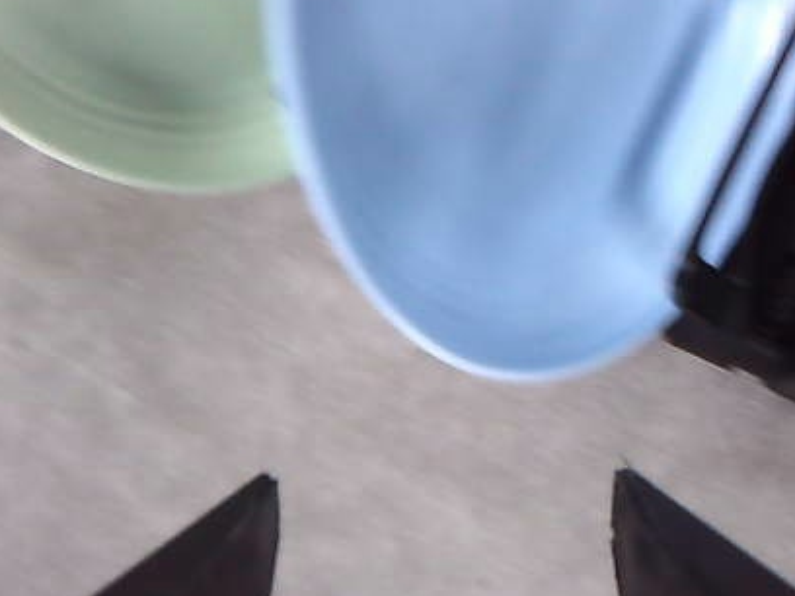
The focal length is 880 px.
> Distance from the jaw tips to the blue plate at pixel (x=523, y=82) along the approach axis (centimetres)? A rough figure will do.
approximately 15 cm
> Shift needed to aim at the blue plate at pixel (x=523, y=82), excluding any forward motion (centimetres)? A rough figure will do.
2 cm to the right, 4 cm up
